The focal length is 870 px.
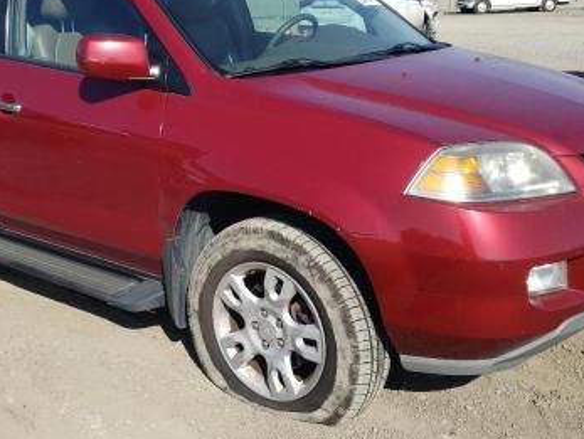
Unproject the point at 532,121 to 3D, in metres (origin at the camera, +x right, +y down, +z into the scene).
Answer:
(0.86, -0.35, 3.17)

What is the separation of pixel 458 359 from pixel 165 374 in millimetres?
1321

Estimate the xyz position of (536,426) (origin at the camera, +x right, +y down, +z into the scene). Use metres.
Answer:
(0.90, 0.77, 3.36)

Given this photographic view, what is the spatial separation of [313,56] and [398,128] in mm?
854

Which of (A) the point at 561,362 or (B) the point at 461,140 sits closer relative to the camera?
(B) the point at 461,140

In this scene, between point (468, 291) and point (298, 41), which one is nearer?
point (468, 291)

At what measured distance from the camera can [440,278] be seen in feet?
9.41

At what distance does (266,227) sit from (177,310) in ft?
2.12

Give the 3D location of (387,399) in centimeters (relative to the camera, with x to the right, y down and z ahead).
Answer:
(38, 72, 356)

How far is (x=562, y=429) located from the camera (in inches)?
131

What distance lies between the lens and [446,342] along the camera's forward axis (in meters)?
2.98

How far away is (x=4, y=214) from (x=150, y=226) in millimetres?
1017

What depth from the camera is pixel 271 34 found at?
12.5 feet

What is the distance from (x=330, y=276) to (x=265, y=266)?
0.97 ft

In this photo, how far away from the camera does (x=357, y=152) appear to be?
2.98 meters

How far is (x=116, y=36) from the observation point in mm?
3344

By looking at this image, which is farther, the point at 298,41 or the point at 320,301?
the point at 298,41

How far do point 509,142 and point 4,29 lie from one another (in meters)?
2.41

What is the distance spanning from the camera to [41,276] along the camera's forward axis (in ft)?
12.9

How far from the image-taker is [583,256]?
2982 mm

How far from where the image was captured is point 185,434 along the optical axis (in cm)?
327
